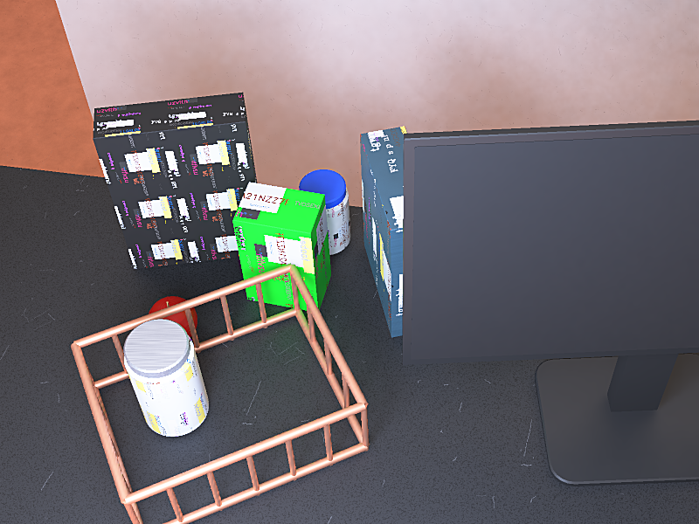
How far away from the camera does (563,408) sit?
1239mm

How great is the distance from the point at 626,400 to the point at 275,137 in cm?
90.9

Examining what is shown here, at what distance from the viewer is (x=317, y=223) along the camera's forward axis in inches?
49.38

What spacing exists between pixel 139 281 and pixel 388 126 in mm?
611

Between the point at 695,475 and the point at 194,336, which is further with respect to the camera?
the point at 194,336

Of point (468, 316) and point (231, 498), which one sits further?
point (231, 498)

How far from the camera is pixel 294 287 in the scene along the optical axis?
130.3 centimetres

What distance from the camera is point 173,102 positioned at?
4.098 ft

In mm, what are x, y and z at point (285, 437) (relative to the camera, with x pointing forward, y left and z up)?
(1123, 70, -190)

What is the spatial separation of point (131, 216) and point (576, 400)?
0.60 m

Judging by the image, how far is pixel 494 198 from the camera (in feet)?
3.01

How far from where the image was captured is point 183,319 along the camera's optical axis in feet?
4.24

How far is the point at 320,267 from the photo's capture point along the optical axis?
1.31 m

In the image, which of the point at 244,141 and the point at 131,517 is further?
the point at 244,141

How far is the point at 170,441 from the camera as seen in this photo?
1.24 m

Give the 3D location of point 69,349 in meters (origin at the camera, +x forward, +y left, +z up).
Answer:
(1.330, 0.360, -0.113)

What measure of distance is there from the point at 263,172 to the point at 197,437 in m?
0.82
